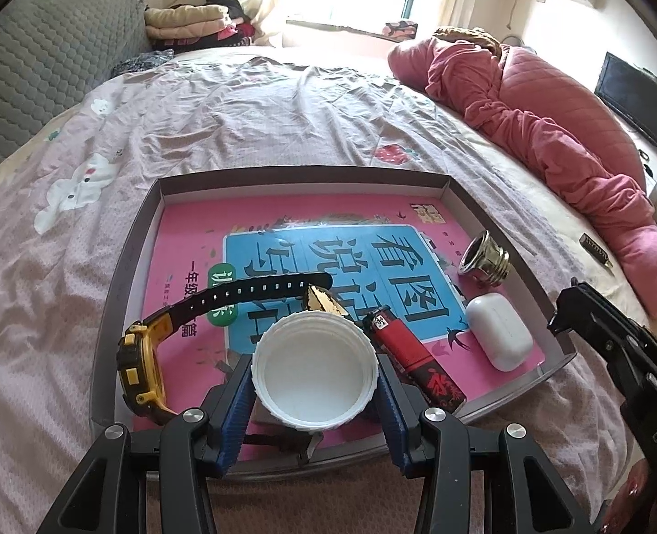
i need the depth for the point at <413, 63>
(in millimeters) Number only.

766

Say whether the point at <407, 127> sits closer to the lens than the point at <391, 102> does. Reply YES or NO.

YES.

Say which is more distant from the camera: the point at <366, 468> or the point at <420, 354>.

point at <420, 354>

Tell me if the point at <100, 251> is beyond 80 millimeters from the camera. Reply YES or NO.

YES.

The point at <127, 361> — depth (millimeters)? Number only.

91

